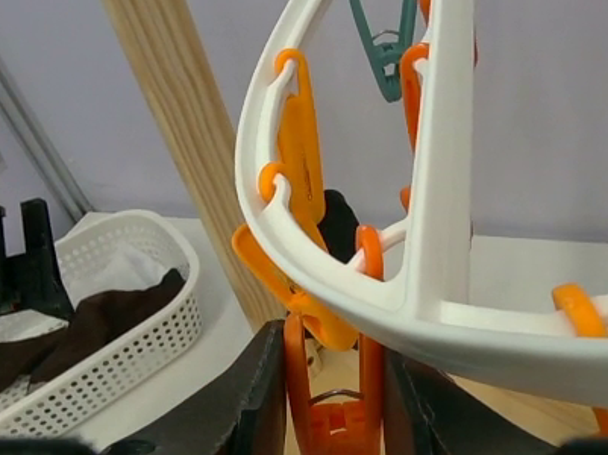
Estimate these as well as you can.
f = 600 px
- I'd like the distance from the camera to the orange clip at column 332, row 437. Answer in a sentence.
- I'd estimate 0.132 m.
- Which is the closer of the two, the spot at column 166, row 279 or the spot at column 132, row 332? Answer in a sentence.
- It looks like the spot at column 132, row 332 is nearer.
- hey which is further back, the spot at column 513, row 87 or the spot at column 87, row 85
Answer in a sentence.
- The spot at column 87, row 85, it's more distant.
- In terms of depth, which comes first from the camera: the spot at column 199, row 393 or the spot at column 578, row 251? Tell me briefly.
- The spot at column 199, row 393.
